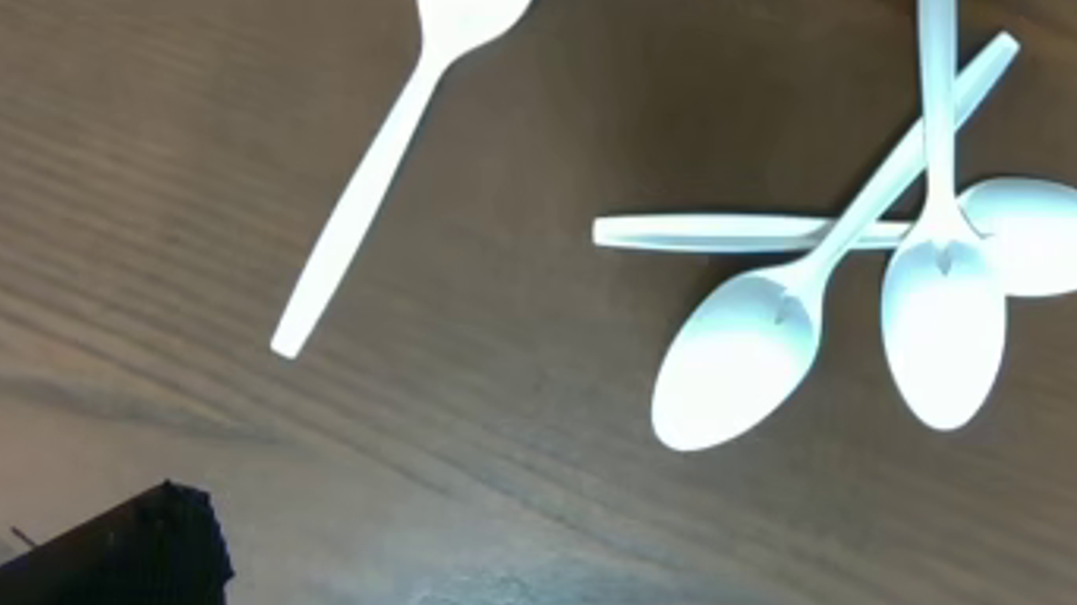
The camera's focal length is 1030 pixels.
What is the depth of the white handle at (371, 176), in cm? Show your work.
Actual size ≈ 10.0 cm
Endpoints: (283, 353), (430, 60)
Size in the image = sqrt((430 - 283)^2 + (353 - 60)^2) = 328 px
Depth = focal length * actual size / size in the image = 1030 * 10.0 / 328 = 31.4 cm
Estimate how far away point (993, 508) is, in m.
0.307
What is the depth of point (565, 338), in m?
0.313
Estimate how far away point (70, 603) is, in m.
0.074
